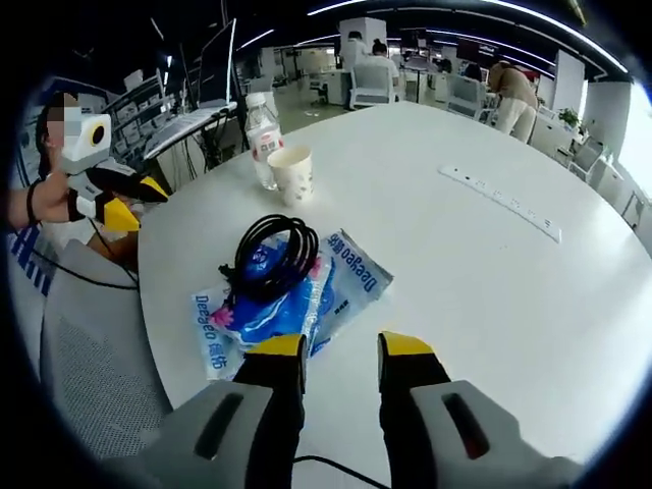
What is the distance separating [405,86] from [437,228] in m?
3.769

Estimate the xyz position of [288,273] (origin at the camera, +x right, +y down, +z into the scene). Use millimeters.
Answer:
(-46, 35, 205)

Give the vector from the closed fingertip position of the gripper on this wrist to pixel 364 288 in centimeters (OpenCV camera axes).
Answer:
(1.7, -0.4, 8.4)

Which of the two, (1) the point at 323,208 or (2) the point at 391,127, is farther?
(2) the point at 391,127

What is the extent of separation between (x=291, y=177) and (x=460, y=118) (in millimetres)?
832

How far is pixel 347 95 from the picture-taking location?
3180mm

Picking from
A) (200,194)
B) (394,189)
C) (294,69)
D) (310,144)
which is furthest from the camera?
(294,69)

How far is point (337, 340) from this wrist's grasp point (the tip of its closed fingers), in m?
0.077

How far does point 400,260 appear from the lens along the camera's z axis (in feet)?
0.819

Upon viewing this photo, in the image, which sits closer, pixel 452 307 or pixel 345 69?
pixel 452 307

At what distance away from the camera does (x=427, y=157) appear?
43.0 cm

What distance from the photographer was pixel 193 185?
1.451ft

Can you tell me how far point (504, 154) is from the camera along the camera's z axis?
46.5 centimetres

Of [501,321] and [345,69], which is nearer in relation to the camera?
[501,321]

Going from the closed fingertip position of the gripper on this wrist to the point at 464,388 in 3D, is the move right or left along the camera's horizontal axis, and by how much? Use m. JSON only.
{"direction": "right", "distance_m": 0.030}

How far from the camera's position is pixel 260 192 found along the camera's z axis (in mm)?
377

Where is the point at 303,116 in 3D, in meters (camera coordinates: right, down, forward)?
(-0.556, -2.047, 3.211)

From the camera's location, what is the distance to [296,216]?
320 mm

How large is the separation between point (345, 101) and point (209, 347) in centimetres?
411.6

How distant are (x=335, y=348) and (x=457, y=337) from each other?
12.4 centimetres

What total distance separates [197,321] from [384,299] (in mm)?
203

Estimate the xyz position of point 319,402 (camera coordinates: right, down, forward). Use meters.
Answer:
(-0.015, 0.146, 0.148)

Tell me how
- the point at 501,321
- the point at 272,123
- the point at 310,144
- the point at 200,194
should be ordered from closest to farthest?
the point at 501,321, the point at 272,123, the point at 200,194, the point at 310,144

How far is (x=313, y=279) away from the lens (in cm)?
22.1

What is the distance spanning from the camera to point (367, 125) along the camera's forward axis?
0.594 metres

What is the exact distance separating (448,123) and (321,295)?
76.3 cm

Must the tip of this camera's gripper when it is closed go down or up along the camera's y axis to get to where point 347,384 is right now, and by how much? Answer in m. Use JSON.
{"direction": "down", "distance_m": 0.076}
